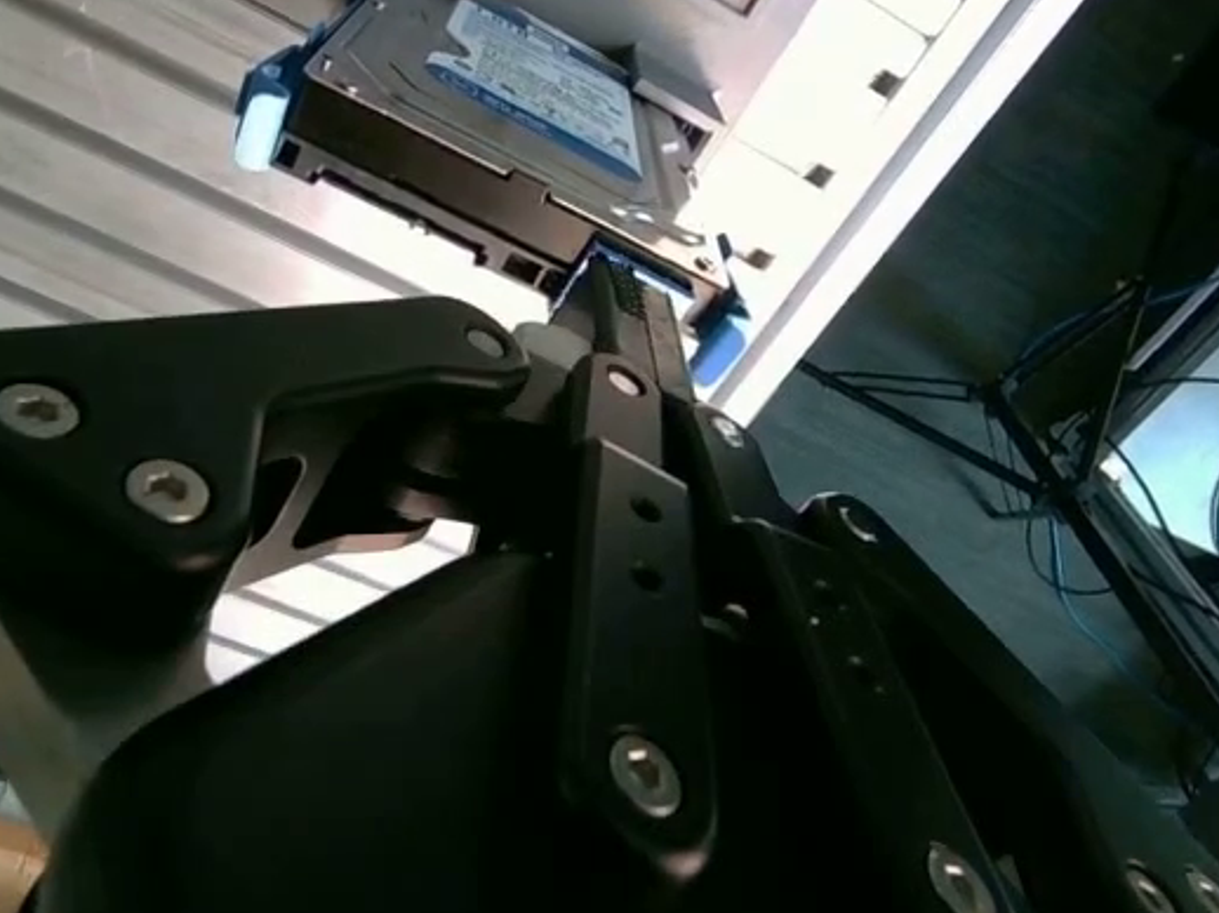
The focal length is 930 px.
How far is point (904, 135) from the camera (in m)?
0.34
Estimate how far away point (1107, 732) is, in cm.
180.4
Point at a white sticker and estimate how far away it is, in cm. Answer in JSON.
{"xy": [518, 67], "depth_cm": 25.4}
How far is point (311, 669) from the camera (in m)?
0.07
